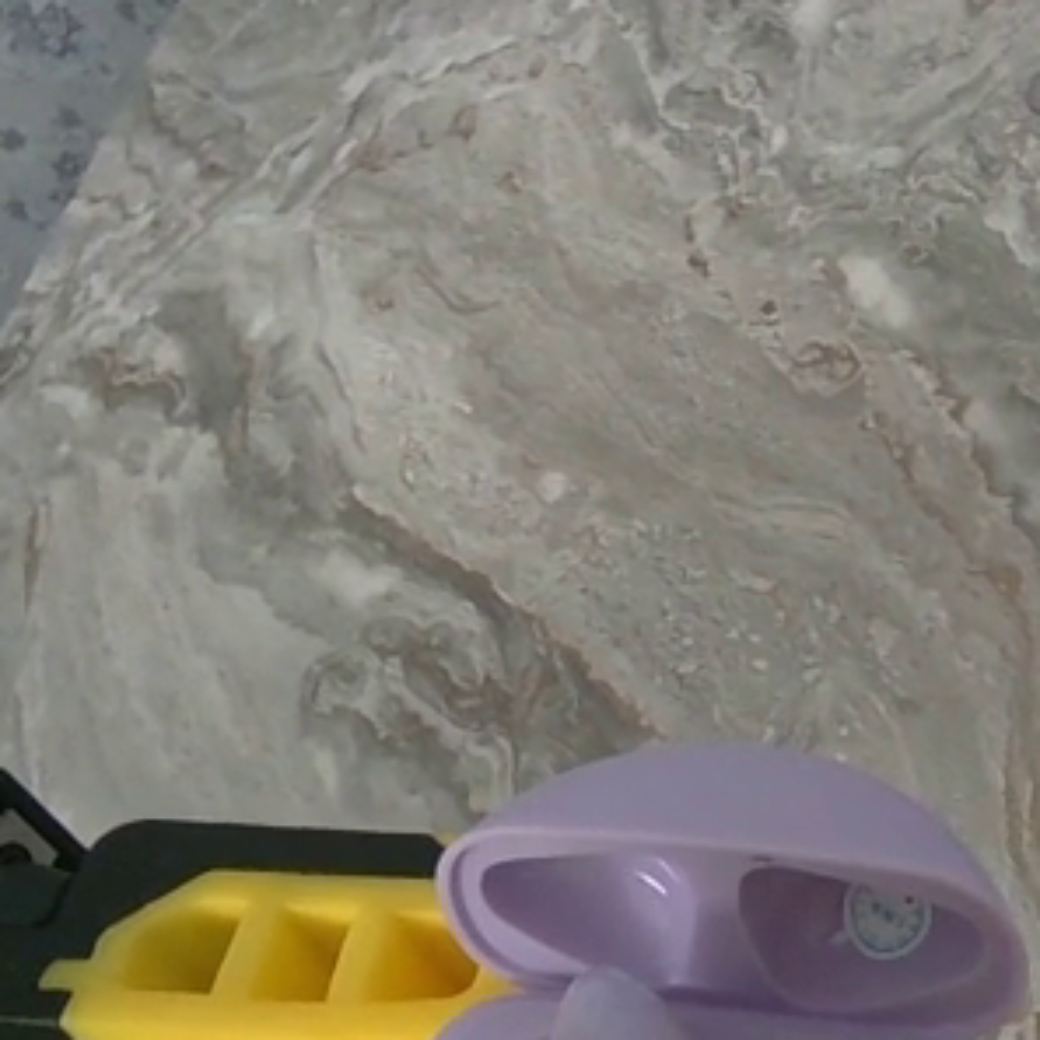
to get centred horizontally in the frame, the lid needs to go left.
For horizontal centring in the image, the charging case seen at 824,940 has to move to the left.
